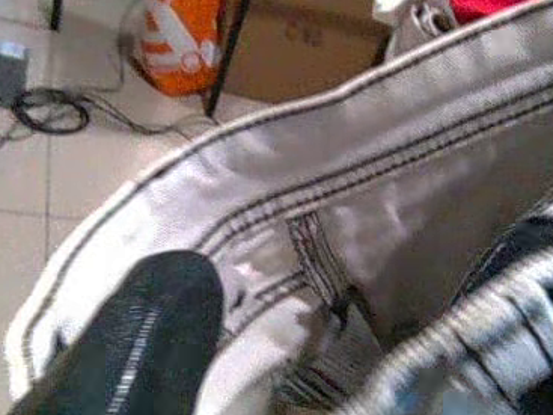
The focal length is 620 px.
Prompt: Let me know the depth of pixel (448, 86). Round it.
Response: 18 cm.

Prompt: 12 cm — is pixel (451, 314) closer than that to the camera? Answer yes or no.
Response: Yes.

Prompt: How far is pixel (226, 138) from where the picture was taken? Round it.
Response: 17 cm.

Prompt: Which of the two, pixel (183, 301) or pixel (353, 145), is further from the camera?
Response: Pixel (353, 145).

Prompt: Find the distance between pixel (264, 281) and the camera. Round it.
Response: 19 cm.

